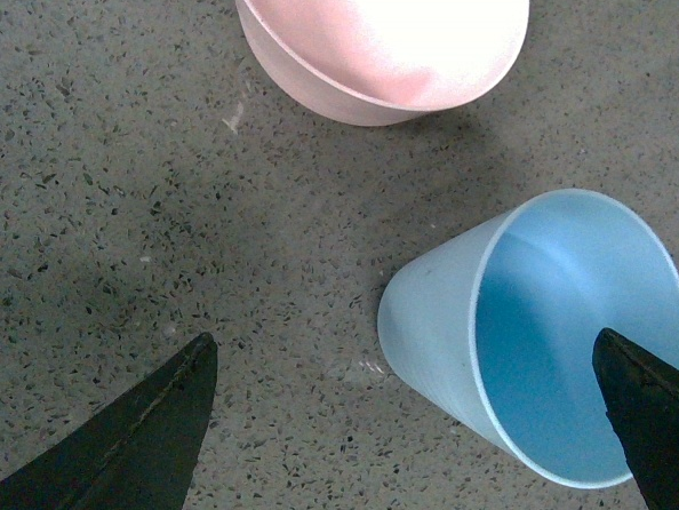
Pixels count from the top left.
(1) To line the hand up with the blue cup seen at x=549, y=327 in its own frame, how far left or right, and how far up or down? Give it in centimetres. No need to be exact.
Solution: 6 centimetres right / 4 centimetres down
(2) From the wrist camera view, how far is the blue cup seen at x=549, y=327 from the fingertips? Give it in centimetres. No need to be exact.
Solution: roughly 8 centimetres
